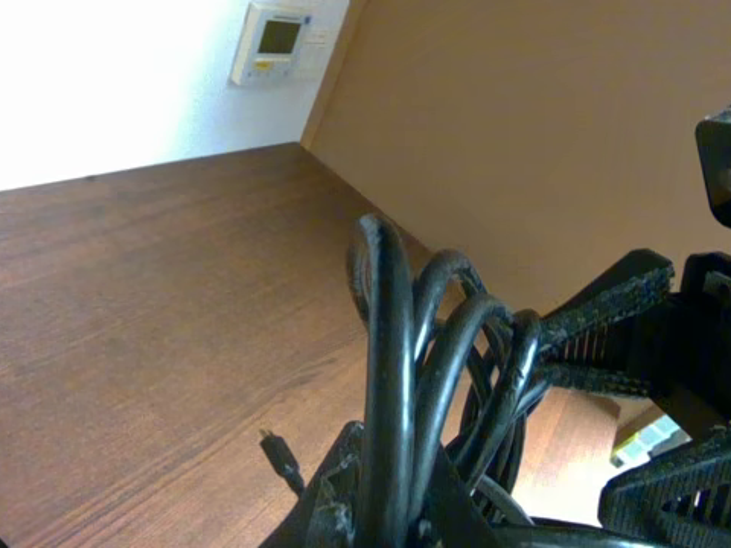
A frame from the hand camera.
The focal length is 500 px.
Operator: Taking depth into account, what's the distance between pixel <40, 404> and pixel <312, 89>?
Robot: Estimated: 717 mm.
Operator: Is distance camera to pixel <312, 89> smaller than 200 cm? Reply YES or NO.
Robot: YES
